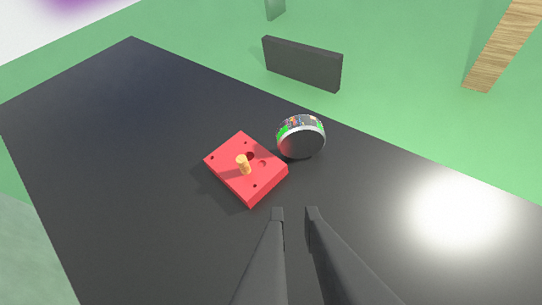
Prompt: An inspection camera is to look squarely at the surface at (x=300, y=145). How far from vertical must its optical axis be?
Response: 90 deg

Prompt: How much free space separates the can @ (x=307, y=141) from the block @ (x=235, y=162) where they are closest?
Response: 0.4 in

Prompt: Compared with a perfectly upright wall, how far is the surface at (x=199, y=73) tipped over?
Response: 90 deg

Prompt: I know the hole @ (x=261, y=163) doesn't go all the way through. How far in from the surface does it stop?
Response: 0.2 in

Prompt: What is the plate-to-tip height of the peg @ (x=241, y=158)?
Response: 1.4 in

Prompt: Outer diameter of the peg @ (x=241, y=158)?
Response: 0.7 in

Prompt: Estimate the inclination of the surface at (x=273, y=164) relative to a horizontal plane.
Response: 0 deg

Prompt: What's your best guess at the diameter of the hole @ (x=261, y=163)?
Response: 0.6 in

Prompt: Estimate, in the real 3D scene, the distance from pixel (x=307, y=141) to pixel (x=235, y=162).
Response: 5.2 in

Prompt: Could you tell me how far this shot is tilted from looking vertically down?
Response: 38 deg

